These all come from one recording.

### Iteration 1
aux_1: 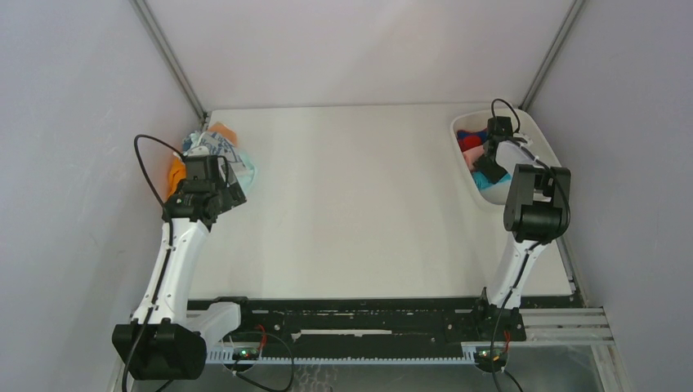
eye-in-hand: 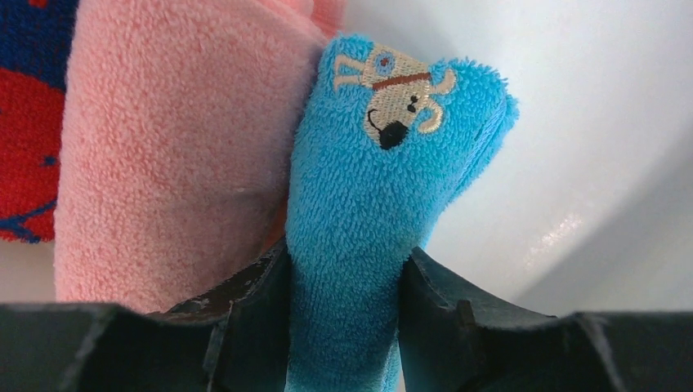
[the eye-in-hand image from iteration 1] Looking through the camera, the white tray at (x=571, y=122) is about 13.7 centimeters away.

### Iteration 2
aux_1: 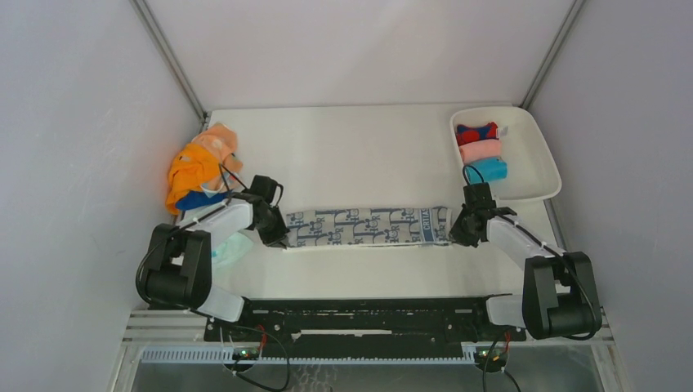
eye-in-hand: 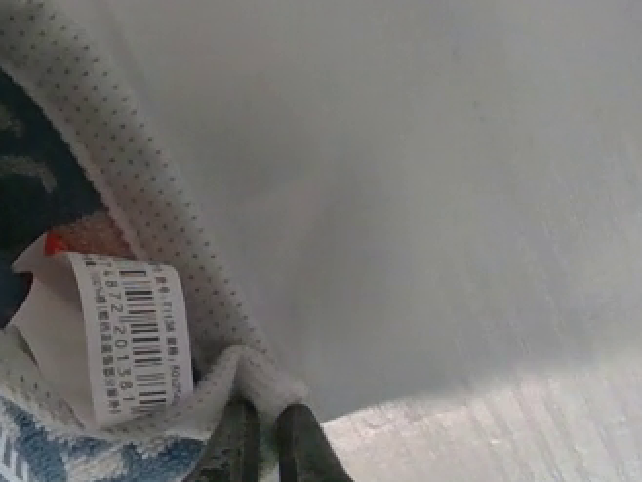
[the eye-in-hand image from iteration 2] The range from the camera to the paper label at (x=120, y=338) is 13.6 centimeters.

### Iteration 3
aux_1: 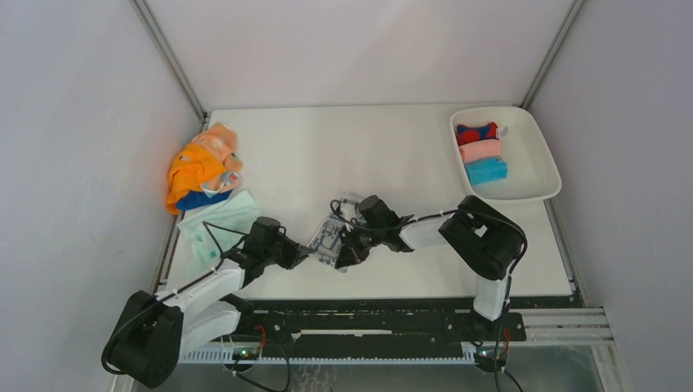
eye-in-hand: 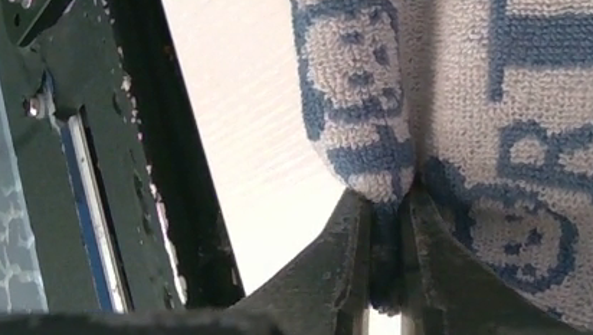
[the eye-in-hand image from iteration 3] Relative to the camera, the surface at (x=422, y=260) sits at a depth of 9.5 centimeters.
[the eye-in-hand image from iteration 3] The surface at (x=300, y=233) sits 19.0 centimeters from the camera.
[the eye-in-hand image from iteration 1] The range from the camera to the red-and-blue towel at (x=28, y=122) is 10.8 centimeters.
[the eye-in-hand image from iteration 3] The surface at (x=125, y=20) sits 25.9 centimeters from the camera.
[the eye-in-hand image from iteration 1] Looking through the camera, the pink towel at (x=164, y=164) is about 9.5 centimeters away.
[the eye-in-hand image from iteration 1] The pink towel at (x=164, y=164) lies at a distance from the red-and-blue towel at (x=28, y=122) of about 5.3 centimeters.
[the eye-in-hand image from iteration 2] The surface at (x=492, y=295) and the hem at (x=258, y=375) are 4.2 centimeters apart.
